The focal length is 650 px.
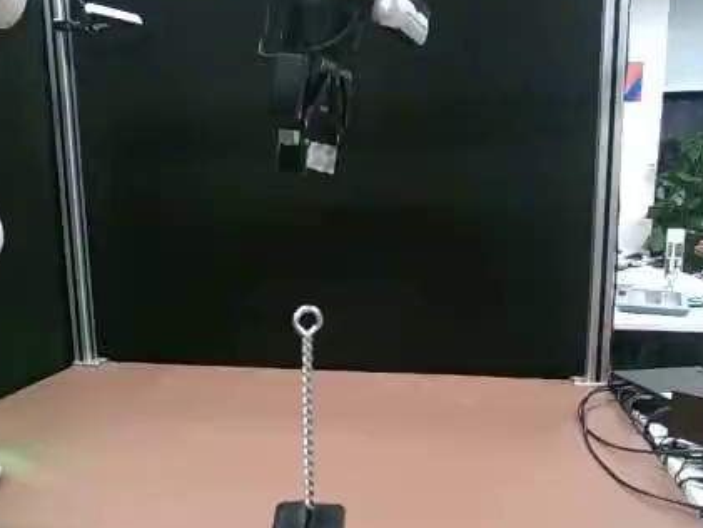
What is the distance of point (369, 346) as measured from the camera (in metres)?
1.419

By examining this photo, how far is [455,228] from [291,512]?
1.248m

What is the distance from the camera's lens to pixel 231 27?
1392 millimetres

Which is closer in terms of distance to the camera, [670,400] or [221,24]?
[670,400]

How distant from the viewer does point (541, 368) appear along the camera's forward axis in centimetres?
136.3

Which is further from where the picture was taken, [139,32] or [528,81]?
[139,32]

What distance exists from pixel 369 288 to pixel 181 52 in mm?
648

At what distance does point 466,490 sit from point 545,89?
81.2 centimetres

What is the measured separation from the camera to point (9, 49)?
4.232 ft

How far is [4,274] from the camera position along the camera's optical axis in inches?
49.78

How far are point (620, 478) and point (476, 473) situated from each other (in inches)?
7.96

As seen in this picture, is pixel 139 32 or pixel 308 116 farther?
pixel 139 32

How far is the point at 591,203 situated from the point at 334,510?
4.180 ft

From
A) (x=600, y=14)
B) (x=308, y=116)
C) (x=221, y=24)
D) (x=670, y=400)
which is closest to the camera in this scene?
(x=308, y=116)

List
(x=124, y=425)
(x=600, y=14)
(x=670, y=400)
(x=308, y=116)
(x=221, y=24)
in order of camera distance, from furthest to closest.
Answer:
(x=221, y=24) > (x=600, y=14) > (x=124, y=425) > (x=670, y=400) > (x=308, y=116)

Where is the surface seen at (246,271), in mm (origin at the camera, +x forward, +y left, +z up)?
(1449, 235, -18)

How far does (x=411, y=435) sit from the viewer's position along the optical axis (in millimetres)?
1060

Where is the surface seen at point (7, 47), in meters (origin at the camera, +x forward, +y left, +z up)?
(1.284, 0.672, 0.421)

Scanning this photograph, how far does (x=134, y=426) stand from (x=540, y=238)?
864 mm

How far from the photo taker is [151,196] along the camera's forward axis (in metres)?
1.464

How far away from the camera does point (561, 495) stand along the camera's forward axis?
847 mm

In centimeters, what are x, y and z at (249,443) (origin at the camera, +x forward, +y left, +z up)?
(102.7, 16.4, -29.1)

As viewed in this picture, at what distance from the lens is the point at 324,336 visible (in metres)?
1.435
